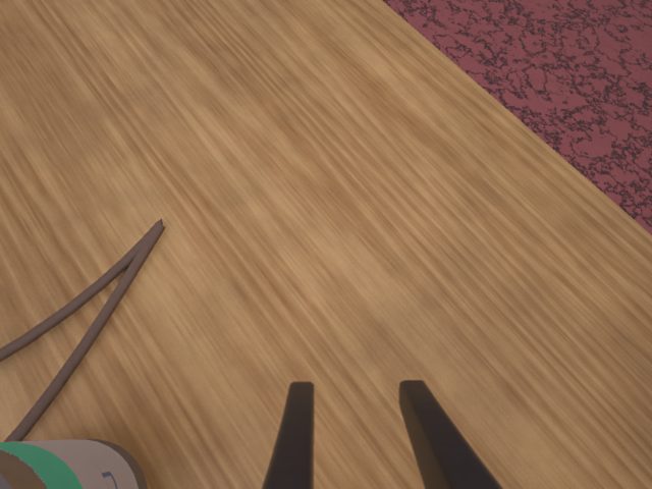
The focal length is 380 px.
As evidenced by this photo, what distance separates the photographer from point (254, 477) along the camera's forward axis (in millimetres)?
198

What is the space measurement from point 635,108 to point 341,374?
6.598ft

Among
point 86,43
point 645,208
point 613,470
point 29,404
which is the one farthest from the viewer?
point 645,208

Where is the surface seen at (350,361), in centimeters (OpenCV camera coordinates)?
(1.5, 7.0, 23.1)

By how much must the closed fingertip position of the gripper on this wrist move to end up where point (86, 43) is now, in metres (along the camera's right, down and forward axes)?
(-0.202, -0.202, 0.208)

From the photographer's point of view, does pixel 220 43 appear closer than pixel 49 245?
No

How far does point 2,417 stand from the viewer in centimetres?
19.4

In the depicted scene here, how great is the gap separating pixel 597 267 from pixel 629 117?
176.0cm

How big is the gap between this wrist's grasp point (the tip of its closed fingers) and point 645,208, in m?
1.720

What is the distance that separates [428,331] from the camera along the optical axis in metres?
0.246

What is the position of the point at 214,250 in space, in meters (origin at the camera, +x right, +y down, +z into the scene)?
(-0.072, 0.004, 0.249)

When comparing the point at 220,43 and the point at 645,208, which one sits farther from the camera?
the point at 645,208

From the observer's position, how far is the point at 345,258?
26.0cm

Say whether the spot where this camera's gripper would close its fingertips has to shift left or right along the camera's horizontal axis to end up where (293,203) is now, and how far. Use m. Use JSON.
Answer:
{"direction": "left", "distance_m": 0.031}

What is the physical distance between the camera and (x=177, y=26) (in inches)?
13.14

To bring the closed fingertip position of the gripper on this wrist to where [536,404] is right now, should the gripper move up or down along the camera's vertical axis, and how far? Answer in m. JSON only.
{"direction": "down", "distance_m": 0.058}

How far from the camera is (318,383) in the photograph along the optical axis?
22.3 cm

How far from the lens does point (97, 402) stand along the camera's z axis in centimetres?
20.3

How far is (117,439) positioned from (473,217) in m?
0.265

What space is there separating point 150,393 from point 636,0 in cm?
284.3

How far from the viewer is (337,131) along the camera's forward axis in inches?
12.11

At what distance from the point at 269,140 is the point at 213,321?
14.4 centimetres

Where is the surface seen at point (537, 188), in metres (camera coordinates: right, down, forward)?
(0.171, -0.045, 0.311)

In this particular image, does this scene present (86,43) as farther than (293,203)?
Yes

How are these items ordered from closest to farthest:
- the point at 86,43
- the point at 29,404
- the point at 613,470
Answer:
the point at 29,404 < the point at 613,470 < the point at 86,43

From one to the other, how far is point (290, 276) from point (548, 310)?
0.585 ft

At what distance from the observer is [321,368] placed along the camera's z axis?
0.226 meters
